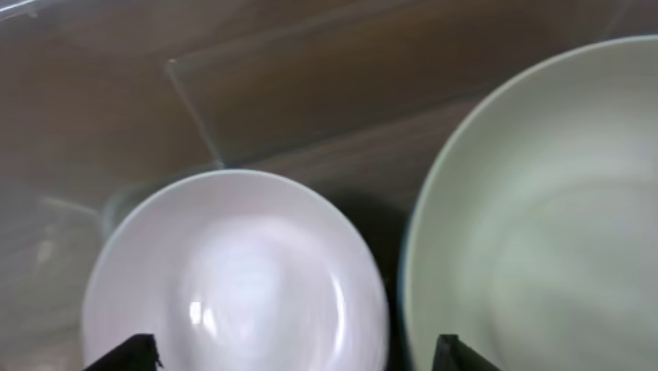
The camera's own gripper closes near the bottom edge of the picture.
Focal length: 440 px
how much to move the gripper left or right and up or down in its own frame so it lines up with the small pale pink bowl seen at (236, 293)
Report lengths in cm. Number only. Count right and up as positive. -2.8, -6.0
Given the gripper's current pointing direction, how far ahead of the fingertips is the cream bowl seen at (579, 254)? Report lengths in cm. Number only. 8.2
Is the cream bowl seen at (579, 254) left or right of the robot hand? right
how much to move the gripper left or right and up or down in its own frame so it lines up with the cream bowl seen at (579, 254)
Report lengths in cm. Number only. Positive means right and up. 11.7, -2.7
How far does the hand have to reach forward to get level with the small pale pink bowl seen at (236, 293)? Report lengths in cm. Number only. 9.8
